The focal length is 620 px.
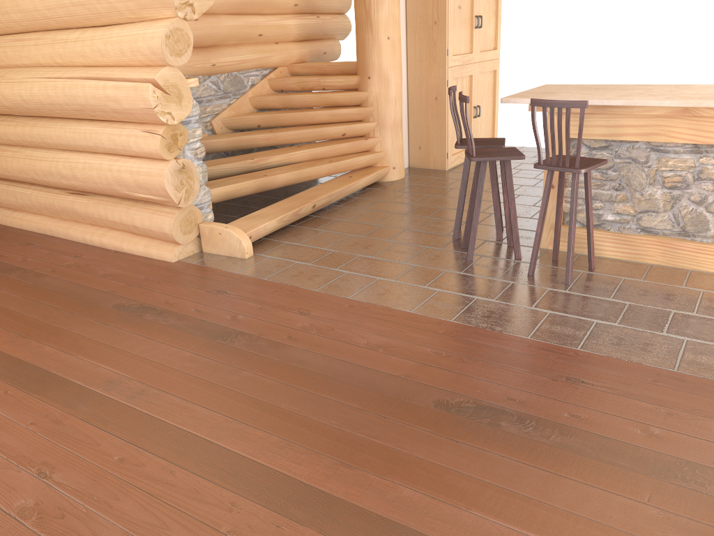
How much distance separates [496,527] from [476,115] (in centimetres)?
717

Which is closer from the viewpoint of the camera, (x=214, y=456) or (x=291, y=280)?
(x=214, y=456)

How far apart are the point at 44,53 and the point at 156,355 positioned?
3.54 meters

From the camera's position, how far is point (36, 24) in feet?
18.5

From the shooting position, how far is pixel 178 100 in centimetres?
511

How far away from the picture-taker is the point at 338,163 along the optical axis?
7166mm

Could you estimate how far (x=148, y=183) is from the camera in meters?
5.24

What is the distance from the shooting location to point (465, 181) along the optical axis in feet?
17.9

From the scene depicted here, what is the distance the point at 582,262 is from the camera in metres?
4.96

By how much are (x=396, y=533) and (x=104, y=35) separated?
468 cm

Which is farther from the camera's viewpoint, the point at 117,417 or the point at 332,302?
the point at 332,302

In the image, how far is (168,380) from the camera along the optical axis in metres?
3.56

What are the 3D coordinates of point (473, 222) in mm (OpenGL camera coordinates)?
(947, 370, -5015)

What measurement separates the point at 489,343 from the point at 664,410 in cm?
105

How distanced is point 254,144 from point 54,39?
7.52 ft

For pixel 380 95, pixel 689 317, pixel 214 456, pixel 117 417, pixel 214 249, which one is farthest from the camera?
pixel 380 95

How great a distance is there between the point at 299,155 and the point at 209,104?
122 centimetres

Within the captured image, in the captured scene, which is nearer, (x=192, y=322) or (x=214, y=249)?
(x=192, y=322)

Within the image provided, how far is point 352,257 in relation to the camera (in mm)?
5315

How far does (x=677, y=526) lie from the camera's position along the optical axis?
7.72ft

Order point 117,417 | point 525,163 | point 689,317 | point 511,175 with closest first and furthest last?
point 117,417 < point 689,317 < point 511,175 < point 525,163

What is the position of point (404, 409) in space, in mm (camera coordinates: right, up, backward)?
(241, -723, -3168)

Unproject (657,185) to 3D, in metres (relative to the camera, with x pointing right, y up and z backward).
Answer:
(2.30, 0.63, -4.72)
